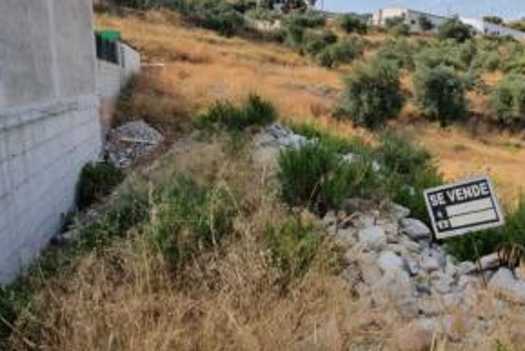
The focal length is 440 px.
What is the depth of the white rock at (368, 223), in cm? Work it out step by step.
Edge pixels: (355, 222), (382, 222)
Physical size: about 24.0 cm
Apparent size = 382 - 355 = 27 px
Depth = focal length * physical size / apparent size = 440 * 24.0 / 27 = 391.1 cm
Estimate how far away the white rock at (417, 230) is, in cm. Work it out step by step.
Edge pixels: (400, 220), (431, 238)
Physical size: about 30.9 cm
Apparent size = sqrt((431 - 400)^2 + (238 - 220)^2) = 36 px
Depth = focal length * physical size / apparent size = 440 * 30.9 / 36 = 377.7 cm
